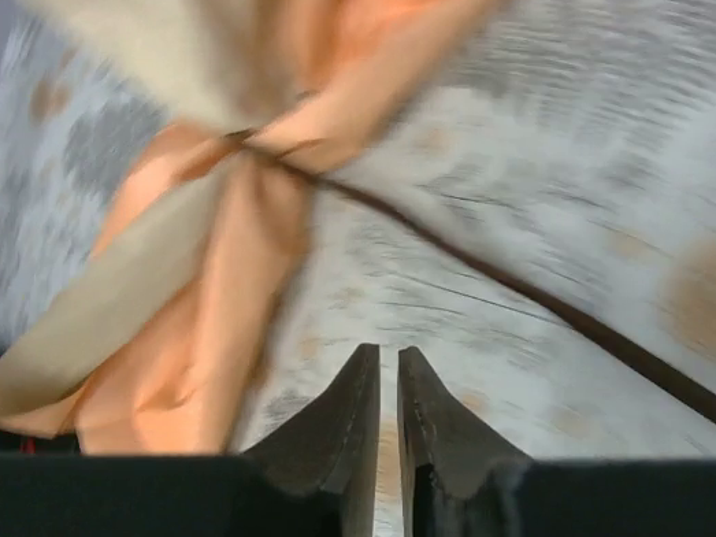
| point (336, 44) camera depth | 11.5 inches |
| d(point (371, 97), point (67, 177)) | 14.5 inches |
| farther from viewpoint point (508, 170) vs point (312, 266) | point (312, 266) |
